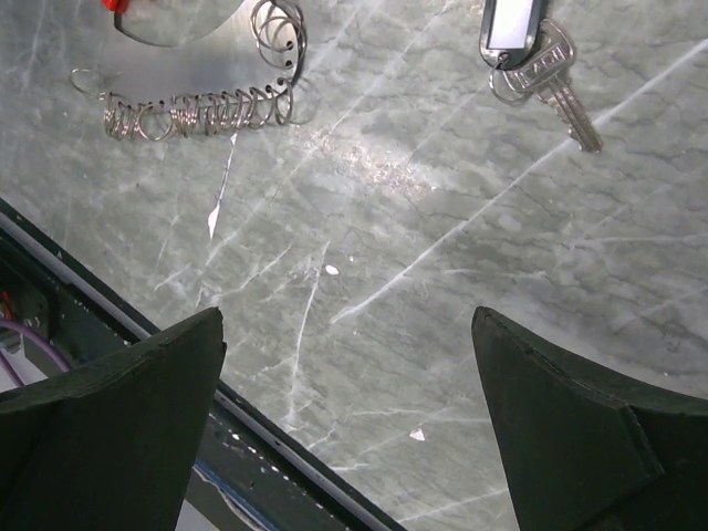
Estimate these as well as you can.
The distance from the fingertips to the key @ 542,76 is 118 millimetres.
